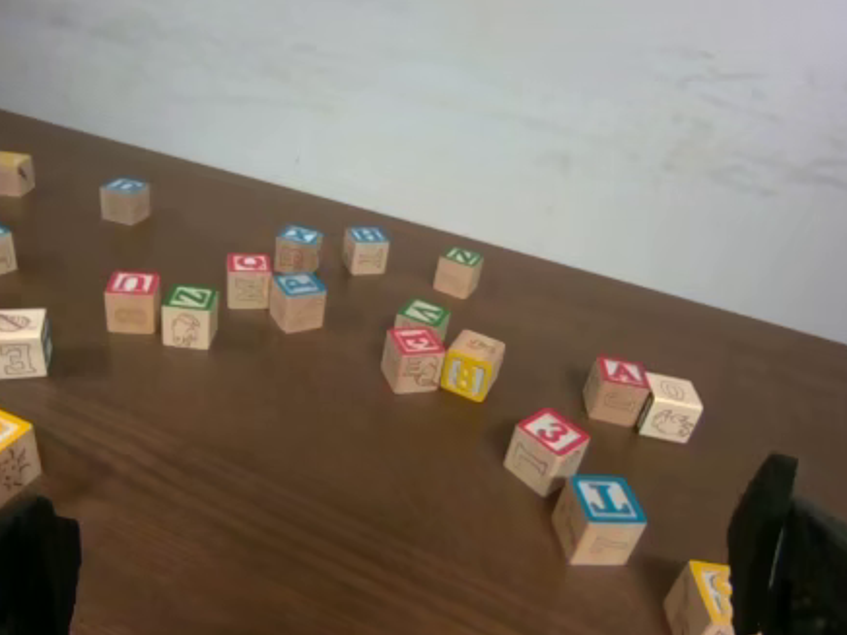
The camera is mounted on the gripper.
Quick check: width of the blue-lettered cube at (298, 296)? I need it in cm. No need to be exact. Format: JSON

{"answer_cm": 4}

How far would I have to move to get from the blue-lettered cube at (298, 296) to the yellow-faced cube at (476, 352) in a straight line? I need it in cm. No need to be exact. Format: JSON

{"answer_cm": 13}

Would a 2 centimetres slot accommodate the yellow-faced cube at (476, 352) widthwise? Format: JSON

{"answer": false}

